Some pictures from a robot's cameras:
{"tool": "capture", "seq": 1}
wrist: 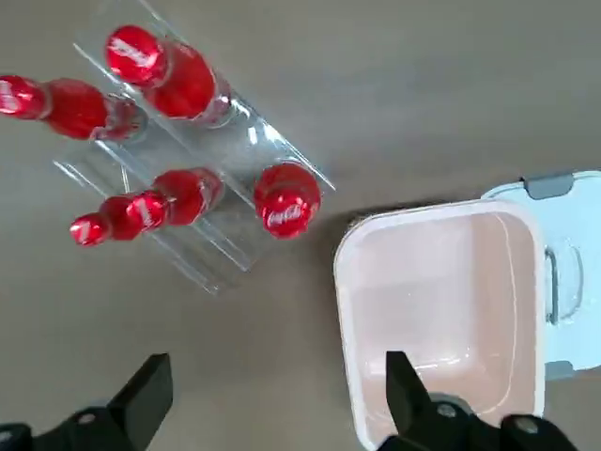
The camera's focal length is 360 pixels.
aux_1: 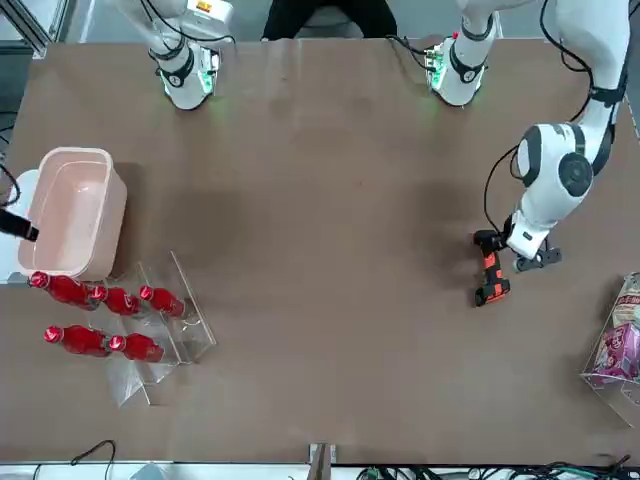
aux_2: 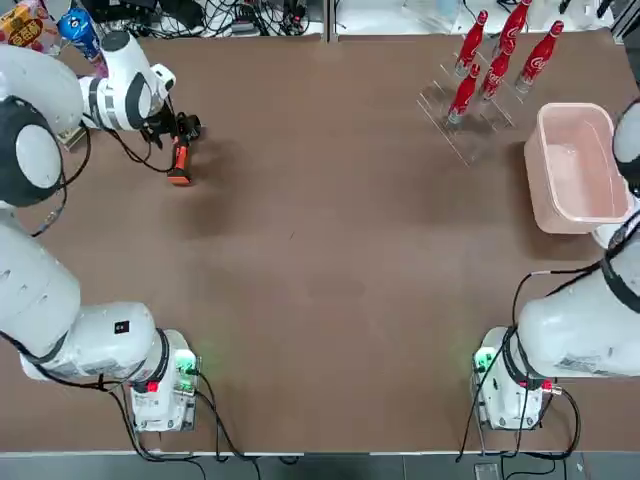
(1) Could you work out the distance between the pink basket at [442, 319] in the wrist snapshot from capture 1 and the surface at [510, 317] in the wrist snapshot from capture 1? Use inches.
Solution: about 4.4 inches
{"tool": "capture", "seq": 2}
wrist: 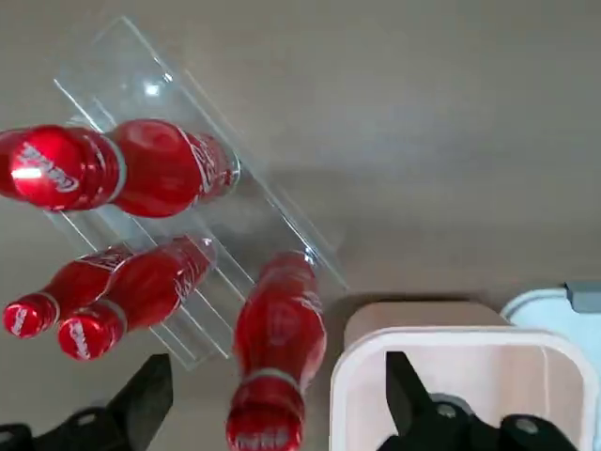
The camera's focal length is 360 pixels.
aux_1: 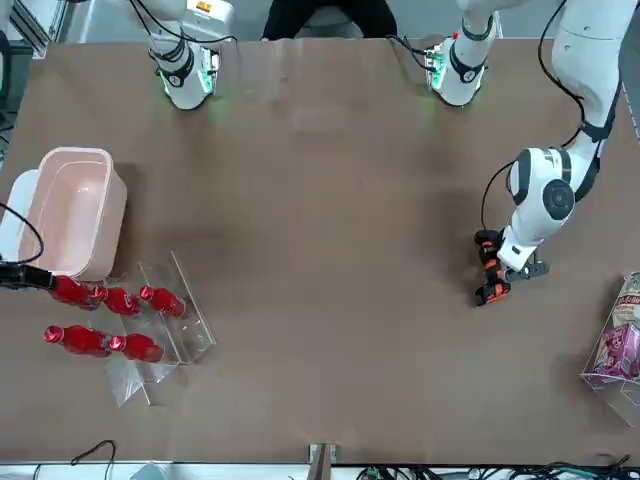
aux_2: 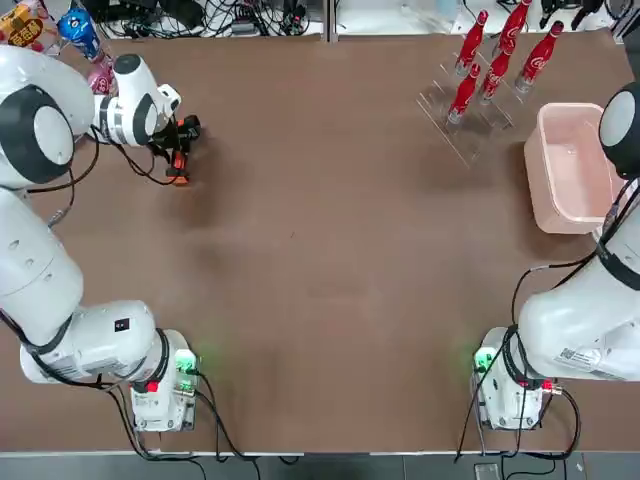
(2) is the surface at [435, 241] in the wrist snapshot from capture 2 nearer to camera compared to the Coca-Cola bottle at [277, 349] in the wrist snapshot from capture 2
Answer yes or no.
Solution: no
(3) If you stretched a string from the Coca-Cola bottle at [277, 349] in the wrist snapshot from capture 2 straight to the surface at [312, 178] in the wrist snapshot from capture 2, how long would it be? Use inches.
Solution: about 11.9 inches
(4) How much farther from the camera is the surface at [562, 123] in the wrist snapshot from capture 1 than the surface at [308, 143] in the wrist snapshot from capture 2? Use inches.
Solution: 3.2 inches
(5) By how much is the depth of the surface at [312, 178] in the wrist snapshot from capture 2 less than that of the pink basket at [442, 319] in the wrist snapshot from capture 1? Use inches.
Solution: 5.3 inches
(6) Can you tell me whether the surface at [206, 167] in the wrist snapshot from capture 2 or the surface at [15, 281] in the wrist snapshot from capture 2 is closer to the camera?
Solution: the surface at [206, 167] in the wrist snapshot from capture 2
